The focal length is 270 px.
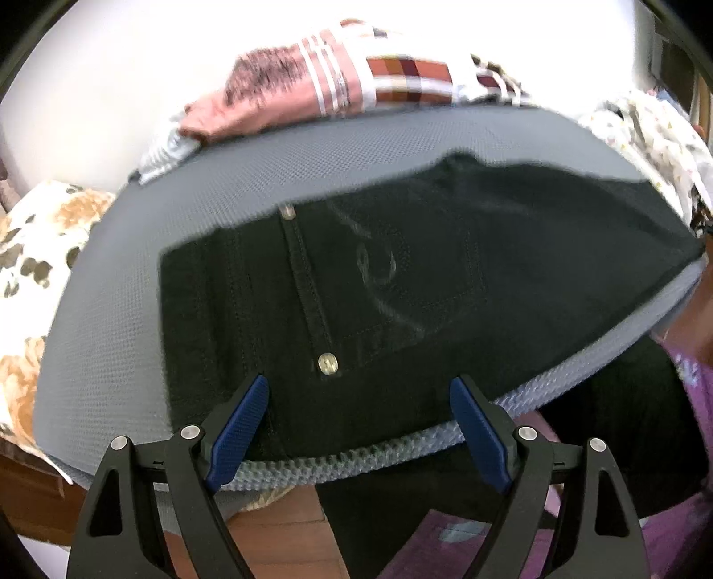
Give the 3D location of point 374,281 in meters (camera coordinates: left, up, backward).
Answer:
(-0.010, 0.012, -0.167)

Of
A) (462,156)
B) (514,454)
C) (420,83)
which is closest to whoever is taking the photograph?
(514,454)

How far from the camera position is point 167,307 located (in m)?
0.145

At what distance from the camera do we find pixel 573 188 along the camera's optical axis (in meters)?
0.194

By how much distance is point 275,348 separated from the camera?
0.140 metres

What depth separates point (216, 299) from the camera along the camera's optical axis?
149 mm

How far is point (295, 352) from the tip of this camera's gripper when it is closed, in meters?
0.036

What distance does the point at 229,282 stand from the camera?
15.4cm

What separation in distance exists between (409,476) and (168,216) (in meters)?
0.393

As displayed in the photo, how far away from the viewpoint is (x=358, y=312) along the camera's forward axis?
156 mm

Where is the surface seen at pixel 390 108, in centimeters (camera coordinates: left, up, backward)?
(-5.9, 35.1, -40.4)

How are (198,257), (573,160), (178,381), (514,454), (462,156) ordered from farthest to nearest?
(573,160), (462,156), (198,257), (178,381), (514,454)

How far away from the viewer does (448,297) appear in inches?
6.44

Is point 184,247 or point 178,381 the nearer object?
point 178,381

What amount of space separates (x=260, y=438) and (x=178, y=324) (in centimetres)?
8.4

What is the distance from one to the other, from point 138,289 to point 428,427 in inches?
11.73

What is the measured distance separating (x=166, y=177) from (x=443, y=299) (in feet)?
1.715

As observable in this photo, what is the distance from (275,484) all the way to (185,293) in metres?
0.129

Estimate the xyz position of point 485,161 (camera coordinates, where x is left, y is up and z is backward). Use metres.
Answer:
(-0.165, 0.182, -0.294)

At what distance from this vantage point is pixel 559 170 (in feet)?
0.668

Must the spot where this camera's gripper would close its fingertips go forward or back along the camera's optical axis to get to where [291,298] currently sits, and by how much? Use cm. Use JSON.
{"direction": "forward", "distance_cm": 2.5}

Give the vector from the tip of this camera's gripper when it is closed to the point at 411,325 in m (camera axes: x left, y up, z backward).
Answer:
(-0.031, 0.021, -0.024)

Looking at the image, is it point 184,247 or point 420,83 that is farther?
point 420,83

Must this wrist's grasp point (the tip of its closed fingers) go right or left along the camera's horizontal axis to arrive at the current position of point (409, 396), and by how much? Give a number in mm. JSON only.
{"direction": "right", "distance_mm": 27}

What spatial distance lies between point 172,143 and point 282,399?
544 millimetres

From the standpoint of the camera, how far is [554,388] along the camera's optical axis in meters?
0.138

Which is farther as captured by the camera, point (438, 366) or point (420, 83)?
point (420, 83)
